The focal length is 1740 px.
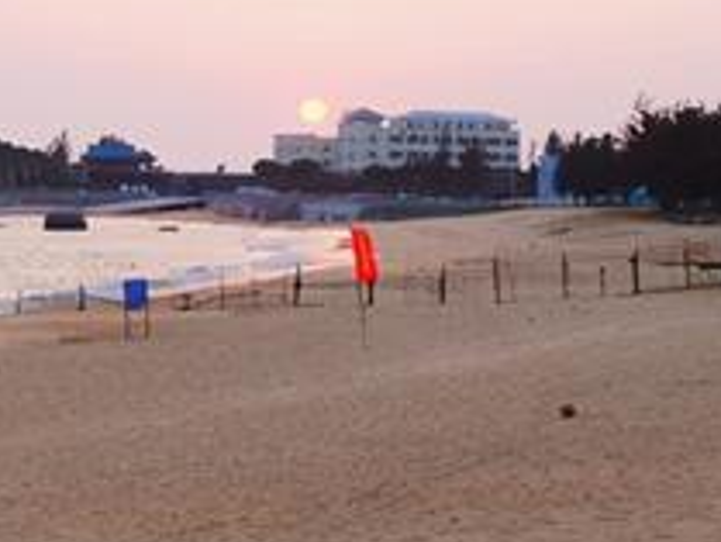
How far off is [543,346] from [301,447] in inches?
465

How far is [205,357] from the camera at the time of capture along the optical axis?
1253 inches

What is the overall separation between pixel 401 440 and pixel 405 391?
4.70m

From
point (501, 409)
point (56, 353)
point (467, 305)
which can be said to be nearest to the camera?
point (501, 409)

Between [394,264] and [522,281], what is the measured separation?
54.6ft

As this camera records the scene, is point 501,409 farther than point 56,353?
No

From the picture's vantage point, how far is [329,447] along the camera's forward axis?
19.1 metres

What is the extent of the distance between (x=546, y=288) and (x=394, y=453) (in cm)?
3410

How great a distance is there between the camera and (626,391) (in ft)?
74.0

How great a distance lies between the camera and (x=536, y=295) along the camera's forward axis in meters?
48.5

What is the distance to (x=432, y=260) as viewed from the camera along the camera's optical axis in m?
73.1

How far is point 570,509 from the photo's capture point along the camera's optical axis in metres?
15.0

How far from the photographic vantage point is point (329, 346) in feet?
109

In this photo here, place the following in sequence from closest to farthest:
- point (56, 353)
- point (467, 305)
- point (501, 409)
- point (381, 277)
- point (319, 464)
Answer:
point (319, 464) < point (501, 409) < point (56, 353) < point (467, 305) < point (381, 277)

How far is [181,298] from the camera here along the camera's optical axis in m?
53.1

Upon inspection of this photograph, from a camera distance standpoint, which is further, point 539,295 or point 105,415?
point 539,295

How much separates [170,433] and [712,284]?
28.6 metres

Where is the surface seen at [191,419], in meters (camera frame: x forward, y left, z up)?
(22.24, 2.15, -1.89)

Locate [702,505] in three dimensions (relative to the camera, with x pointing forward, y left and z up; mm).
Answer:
(14981, -2786, -1951)

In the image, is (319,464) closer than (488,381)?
Yes

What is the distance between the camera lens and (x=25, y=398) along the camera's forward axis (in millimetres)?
25460

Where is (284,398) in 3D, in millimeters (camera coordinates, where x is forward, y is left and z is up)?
(24263, 1046, -1767)

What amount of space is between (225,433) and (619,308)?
2061 cm
